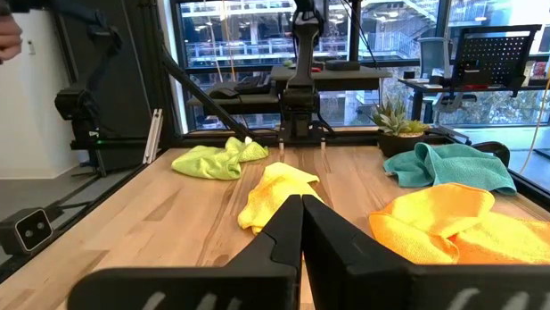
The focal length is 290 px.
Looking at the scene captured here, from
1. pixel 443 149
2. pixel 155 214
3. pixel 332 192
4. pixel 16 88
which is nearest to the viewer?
pixel 155 214

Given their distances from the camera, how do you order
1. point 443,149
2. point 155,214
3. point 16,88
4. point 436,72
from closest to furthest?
point 155,214 < point 443,149 < point 16,88 < point 436,72

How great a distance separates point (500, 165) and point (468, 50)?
202.0 cm

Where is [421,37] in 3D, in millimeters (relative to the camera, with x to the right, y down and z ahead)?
(1575, -1269, 3105)

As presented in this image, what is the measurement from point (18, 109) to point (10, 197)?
74.8 centimetres

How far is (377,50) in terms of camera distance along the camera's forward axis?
3198 millimetres

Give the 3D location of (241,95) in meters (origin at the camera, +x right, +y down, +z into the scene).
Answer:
(-0.140, -0.247, 1.200)

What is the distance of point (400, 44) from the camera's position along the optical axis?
3.146 meters

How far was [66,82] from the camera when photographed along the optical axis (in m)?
2.794

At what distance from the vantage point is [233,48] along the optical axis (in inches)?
143.69

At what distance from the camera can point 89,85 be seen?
77.1 centimetres

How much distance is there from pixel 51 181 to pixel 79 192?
466 mm

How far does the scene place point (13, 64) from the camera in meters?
2.333

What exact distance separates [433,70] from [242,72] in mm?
2209

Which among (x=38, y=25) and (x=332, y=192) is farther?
(x=38, y=25)

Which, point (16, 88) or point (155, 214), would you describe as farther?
point (16, 88)

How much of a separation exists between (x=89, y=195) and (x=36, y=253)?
0.168m

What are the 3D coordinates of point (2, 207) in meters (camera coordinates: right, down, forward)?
(-2.089, 0.402, 2.195)

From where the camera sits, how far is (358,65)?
1203 mm

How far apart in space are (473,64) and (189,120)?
220.1 cm

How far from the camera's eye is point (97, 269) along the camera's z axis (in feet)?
1.144

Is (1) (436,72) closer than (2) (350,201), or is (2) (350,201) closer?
(2) (350,201)

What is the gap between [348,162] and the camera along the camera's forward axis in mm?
648
